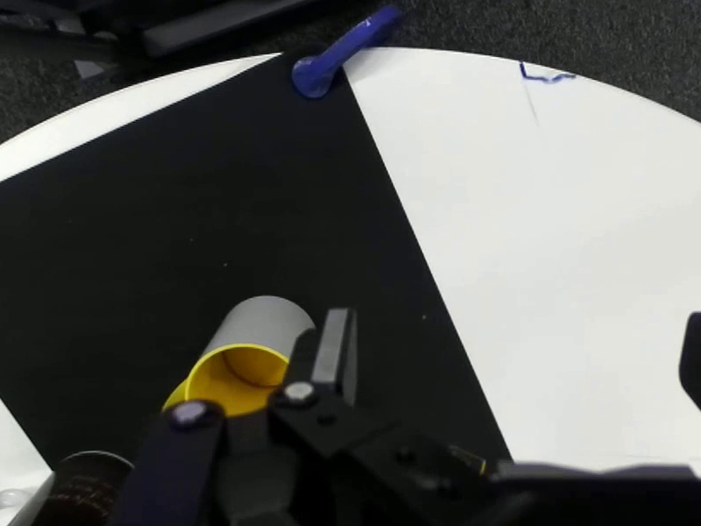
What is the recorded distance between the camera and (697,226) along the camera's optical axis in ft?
1.51

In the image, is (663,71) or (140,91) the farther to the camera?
(663,71)

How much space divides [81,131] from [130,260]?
10.3 cm

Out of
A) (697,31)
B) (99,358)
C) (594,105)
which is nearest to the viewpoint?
(594,105)

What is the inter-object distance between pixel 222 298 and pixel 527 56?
2.955 ft

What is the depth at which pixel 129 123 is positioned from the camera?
458mm

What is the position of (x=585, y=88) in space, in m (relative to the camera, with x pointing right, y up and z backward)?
(0.174, 0.128, -0.429)

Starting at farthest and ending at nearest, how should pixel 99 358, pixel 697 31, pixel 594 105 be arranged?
pixel 697 31
pixel 99 358
pixel 594 105

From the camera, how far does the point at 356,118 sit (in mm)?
450

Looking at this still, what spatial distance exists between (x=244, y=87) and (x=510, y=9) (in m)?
0.85

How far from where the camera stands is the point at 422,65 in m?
0.43

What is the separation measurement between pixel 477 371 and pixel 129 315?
0.29 meters

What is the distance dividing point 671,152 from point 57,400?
0.54 metres

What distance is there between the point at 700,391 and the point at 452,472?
0.09 m

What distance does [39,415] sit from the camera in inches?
20.89

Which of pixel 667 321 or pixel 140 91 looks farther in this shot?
pixel 667 321

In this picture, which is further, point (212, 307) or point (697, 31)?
point (697, 31)

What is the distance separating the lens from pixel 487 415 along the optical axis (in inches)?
20.40

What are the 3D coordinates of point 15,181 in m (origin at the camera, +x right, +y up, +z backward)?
(-0.251, 0.061, -0.474)

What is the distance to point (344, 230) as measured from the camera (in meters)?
0.47

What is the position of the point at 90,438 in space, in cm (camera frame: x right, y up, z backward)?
(-22.1, -15.0, -53.5)

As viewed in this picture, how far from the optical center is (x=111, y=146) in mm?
463

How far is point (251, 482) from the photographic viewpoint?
102 mm
